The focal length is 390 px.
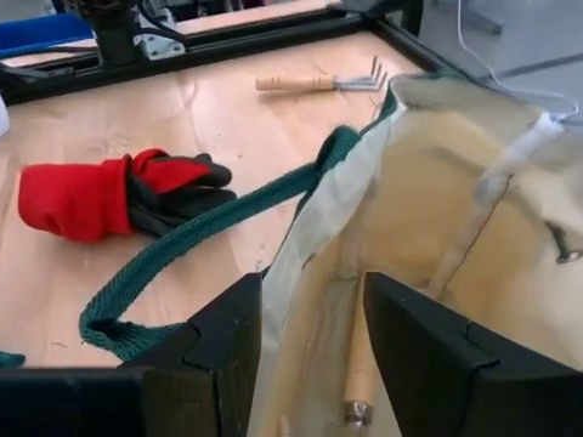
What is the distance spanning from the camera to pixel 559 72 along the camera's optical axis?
7.182 ft

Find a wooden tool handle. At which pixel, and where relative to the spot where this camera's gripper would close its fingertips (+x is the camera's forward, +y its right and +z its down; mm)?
(356, 376), offset (113, 31, 71)

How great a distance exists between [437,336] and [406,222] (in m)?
0.17

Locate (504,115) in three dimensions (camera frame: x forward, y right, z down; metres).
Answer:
(0.193, 0.103, -0.049)

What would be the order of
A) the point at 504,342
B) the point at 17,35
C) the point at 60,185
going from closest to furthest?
1. the point at 504,342
2. the point at 60,185
3. the point at 17,35

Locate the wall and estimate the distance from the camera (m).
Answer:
(311, 243), 0.135 m

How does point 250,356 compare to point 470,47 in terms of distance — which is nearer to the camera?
point 250,356

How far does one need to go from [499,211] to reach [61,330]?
0.29m

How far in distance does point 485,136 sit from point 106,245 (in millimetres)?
283

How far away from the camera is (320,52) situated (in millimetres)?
552

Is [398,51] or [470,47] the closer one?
[398,51]

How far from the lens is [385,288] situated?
94 mm

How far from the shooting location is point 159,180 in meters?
0.30

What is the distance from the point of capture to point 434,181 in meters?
0.22

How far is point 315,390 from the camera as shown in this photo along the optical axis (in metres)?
0.23

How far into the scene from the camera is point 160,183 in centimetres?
29.8

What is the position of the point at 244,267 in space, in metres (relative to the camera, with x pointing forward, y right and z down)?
(0.299, -0.036, 0.038)

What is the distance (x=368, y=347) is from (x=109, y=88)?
472 mm

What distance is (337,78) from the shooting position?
1.607 ft
